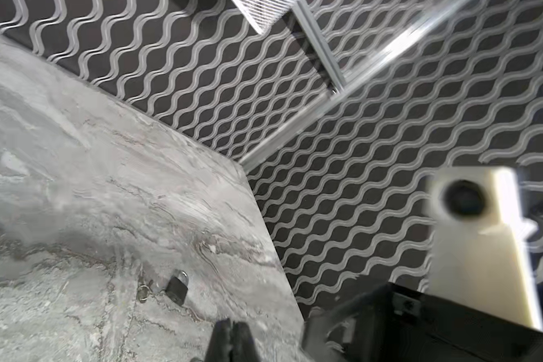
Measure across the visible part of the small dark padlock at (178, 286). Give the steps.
Physical size ≈ 5.0 cm
Edges: (172, 300), (185, 273)
Size in the image = √((185 - 172)² + (300 - 273)²) = 30 px
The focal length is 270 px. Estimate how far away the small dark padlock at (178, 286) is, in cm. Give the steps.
Distance from the camera = focal length · physical size / size in the image = 270 · 5.0 / 30 = 45.0 cm
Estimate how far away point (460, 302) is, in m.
0.153
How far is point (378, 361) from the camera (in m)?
0.170
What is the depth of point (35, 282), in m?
0.292
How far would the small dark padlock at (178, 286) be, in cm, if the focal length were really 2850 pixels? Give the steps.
Distance from the camera = focal length · physical size / size in the image = 2850 · 5.0 / 30 = 475.0 cm
